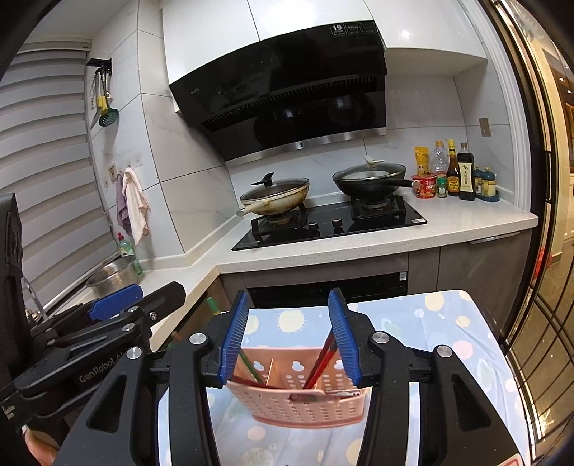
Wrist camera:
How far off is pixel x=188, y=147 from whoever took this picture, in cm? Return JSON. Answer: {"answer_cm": 89.8}
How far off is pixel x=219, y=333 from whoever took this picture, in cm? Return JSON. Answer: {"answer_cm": 8.4}
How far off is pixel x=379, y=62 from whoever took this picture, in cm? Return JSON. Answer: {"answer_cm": 57.9}
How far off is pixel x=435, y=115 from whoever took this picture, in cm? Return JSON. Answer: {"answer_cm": 87.4}
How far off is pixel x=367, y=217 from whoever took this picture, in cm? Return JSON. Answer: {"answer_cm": 83.9}
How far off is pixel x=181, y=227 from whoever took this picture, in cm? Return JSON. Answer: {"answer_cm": 82.5}
